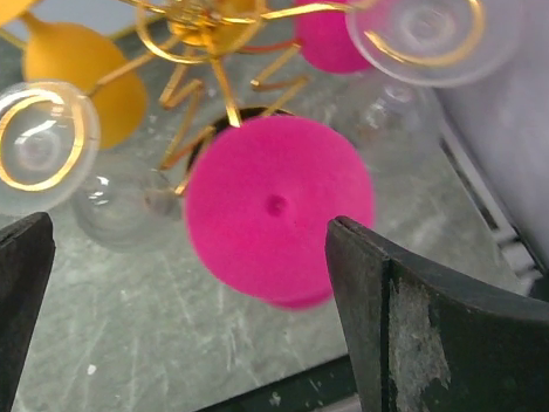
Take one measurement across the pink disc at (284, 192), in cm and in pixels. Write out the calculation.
Real size ~ 7.5 cm
Edge pixels: (230, 286), (324, 125)
Size in pixels = sqrt((324 - 230)**2 + (286 - 125)**2) = 186 px
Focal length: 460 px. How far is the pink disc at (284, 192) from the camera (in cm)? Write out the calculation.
Depth = focal length * real size / size in pixels = 460 * 7.5 / 186 = 18.5 cm
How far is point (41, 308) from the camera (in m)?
0.51
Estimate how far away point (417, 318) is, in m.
0.09
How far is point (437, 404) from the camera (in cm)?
7.9
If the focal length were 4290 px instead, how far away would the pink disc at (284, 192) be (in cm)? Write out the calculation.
Depth = focal length * real size / size in pixels = 4290 * 7.5 / 186 = 173.0 cm
